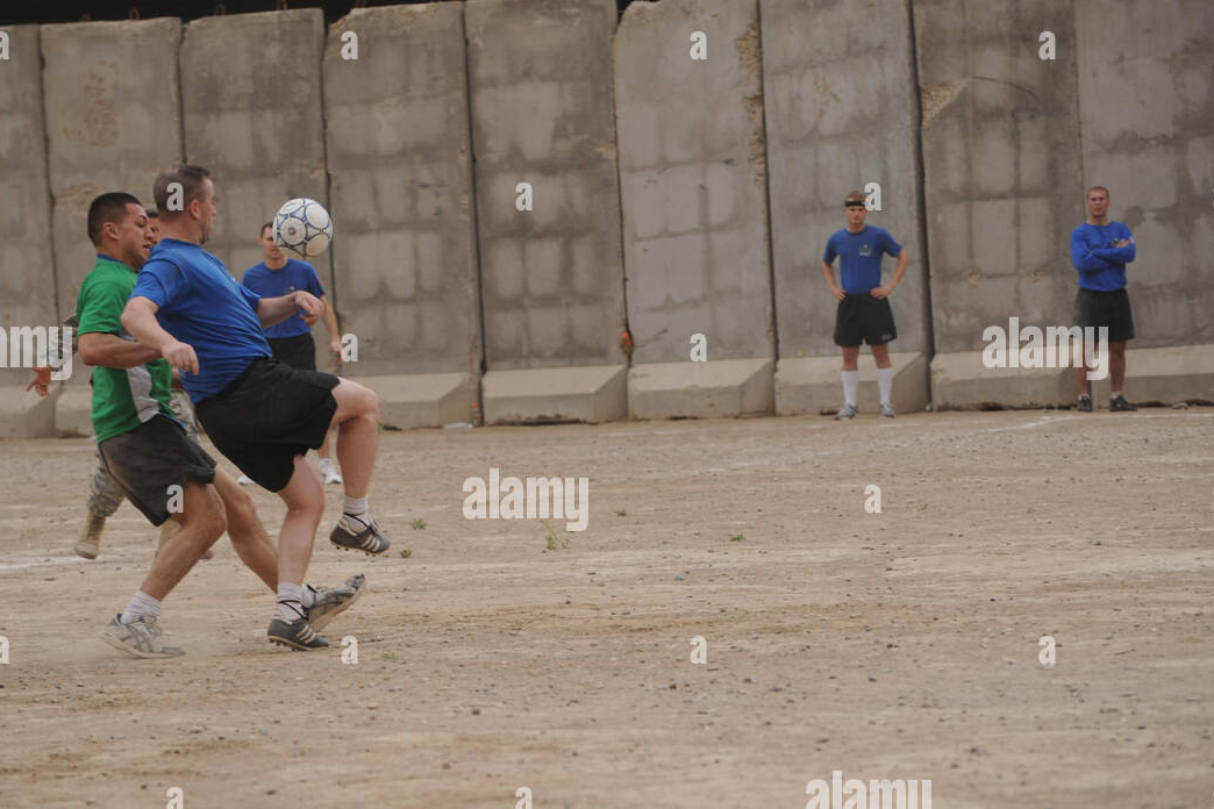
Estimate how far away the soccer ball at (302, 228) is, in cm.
928.1
